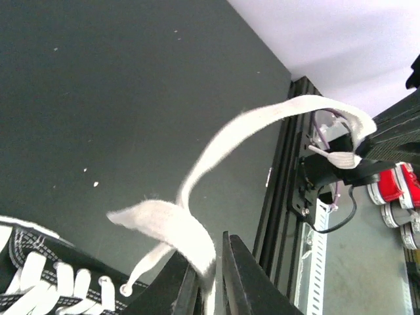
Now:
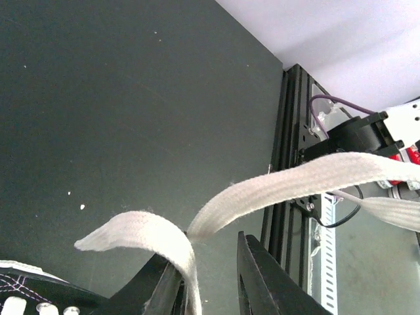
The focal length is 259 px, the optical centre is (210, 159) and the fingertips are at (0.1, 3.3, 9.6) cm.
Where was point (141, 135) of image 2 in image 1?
[154, 125]
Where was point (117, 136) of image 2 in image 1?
[132, 123]
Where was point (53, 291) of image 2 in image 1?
[67, 254]
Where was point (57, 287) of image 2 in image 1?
[71, 251]
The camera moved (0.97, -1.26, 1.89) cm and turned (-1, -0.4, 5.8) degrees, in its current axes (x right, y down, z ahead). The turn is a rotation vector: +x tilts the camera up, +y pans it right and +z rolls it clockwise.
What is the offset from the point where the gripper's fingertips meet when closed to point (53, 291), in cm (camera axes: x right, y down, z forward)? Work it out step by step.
Match in image 1: (67, 254)
Lens distortion: small
Without the rotation = (67, 254) rotated by (1, 0.4, -5.8) degrees = (80, 262)
Parallax in y = 262 − 291 = -29 px
Pixels from centre = 262 − 159 = 103 px
Depth = (focal length × move down − pixels from centre × move ahead) ÷ parallax = (259 × (-1.26) − 103 × 1.89) ÷ (-29) = (-326.34 − 194.67) ÷ (-29) = -521.01 ÷ (-29) = 18.0 cm
Right of the camera ≈ -11.1 cm
Down from the camera ≈ 9.4 cm
Offset = (right, down, depth) − fingertips = (-11.1, 9.4, 18.0) − (0.1, 3.3, 9.6) = (-11.2, 6.1, 8.4) cm
Between the fingers? no
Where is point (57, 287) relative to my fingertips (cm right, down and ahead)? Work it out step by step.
Match in image 1: (71, 251)
Lens distortion: small
Without the rotation = (71, 251) rotated by (1, 0.4, -5.8) degrees = (84, 259)
Parallax in y = 259 − 287 = -28 px
Pixels from centre = 259 − 159 = 100 px
Depth = (focal length × move down − pixels from centre × move ahead) ÷ parallax = (259 × (-1.26) − 100 × 1.89) ÷ (-28) = (-326.34 − 189) ÷ (-28) = -515.34 ÷ (-28) = 18.4 cm
Right of the camera ≈ -11.1 cm
Down from the camera ≈ 9.2 cm
Offset = (right, down, depth) − fingertips = (-11.1, 9.2, 18.4) − (0.1, 3.3, 9.6) = (-11.2, 5.9, 8.8) cm
Between the fingers? no
